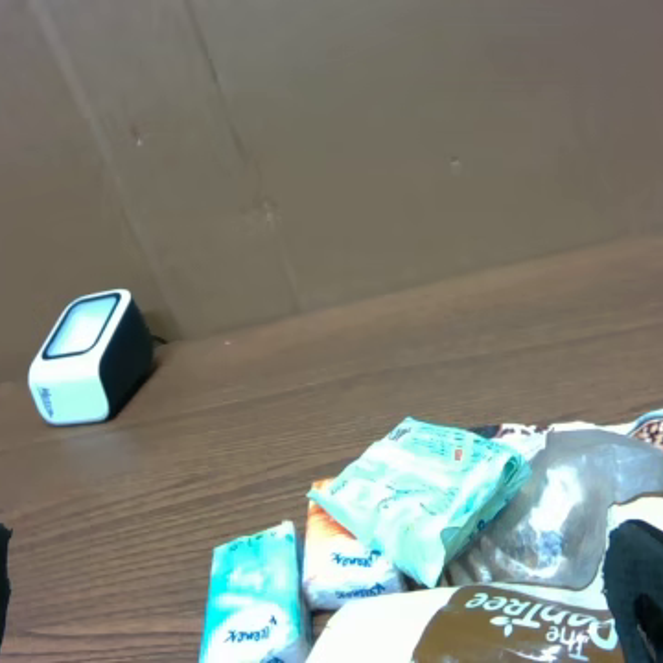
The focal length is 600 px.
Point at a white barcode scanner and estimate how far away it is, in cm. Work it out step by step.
Pixel: (94, 360)
Endpoints: (40, 411), (139, 312)
Span in the image = sqrt((139 - 40)^2 + (411 - 312)^2) = 140 px
True span: about 13.6 cm
Distance = focal length * true span / span in the image = 600 * 13.6 / 140 = 58.3 cm
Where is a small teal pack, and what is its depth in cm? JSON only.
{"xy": [255, 623], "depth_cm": 28.2}
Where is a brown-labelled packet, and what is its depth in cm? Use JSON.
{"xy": [496, 625], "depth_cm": 19.8}
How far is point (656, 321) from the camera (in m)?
0.440
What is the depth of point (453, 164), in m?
0.566
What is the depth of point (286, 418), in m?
0.478
